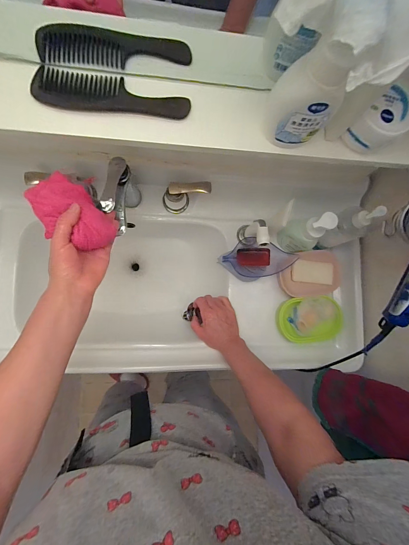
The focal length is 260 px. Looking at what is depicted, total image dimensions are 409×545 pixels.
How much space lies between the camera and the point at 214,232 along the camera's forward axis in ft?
2.190

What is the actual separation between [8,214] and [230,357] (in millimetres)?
583

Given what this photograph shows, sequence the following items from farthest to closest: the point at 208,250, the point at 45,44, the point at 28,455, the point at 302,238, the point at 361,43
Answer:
the point at 208,250
the point at 302,238
the point at 45,44
the point at 28,455
the point at 361,43

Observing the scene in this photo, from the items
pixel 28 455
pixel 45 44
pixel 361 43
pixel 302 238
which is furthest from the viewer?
pixel 302 238

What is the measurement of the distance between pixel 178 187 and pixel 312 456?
511 mm

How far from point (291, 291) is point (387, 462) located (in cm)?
37.7

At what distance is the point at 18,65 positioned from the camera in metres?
0.317

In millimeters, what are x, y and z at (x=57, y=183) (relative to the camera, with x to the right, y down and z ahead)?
(-217, -132, 380)

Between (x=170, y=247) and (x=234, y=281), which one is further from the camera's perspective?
(x=170, y=247)

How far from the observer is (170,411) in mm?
445

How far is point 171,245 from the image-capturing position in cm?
72.3

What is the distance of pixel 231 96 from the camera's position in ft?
1.108

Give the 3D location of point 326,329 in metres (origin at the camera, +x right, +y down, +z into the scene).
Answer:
(0.291, 0.136, 0.610)

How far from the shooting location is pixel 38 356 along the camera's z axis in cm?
31.0

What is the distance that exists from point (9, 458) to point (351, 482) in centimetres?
35.1

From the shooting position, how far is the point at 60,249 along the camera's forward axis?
1.146 feet

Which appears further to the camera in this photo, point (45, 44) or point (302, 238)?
point (302, 238)

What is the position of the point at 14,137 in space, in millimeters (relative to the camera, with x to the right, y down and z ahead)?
(-400, -286, 542)

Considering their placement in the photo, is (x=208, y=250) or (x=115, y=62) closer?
(x=115, y=62)

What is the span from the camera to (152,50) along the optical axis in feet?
1.130

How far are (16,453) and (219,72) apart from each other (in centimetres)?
52.8

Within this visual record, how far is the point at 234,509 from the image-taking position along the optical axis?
9.03 inches

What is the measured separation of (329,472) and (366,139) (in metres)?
0.403
